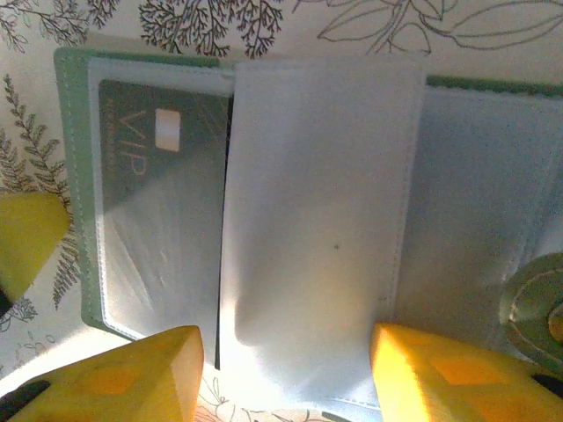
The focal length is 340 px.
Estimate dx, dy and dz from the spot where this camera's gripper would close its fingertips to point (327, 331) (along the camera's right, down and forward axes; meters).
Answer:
(0.011, -0.002, 0.003)

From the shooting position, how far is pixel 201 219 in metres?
0.10

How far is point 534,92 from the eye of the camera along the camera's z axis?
2.79 inches

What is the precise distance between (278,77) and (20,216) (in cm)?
10.2

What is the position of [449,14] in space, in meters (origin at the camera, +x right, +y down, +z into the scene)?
(0.036, -0.042, 0.073)

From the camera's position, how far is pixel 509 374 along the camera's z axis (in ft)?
0.21

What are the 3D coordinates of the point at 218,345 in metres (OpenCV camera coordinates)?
(-0.021, 0.043, 0.110)

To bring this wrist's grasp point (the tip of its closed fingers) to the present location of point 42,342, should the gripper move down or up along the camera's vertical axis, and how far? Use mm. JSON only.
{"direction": "down", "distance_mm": 32}

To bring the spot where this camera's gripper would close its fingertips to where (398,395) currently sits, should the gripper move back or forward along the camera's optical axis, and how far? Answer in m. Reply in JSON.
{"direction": "back", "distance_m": 0.018}

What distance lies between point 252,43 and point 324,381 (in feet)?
0.32

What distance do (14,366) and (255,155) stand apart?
20.5 cm

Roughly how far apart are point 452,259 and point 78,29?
135mm

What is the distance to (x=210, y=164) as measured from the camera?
9.4 centimetres

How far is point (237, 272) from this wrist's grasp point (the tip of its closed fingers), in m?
0.02

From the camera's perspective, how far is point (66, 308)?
0.515 ft

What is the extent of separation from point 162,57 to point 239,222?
2.22 inches

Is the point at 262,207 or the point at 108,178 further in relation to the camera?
the point at 108,178

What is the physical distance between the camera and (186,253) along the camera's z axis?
0.346ft

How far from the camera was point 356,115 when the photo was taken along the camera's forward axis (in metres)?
0.08

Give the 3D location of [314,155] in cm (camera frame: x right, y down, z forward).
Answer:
(0.7, -1.3, 8.4)

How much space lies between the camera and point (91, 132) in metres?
0.11

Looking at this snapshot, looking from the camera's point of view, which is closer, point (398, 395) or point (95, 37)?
point (398, 395)

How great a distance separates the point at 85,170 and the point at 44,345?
113mm

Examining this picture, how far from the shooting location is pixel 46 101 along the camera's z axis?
12.8 centimetres

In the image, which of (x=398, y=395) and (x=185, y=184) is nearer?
(x=398, y=395)
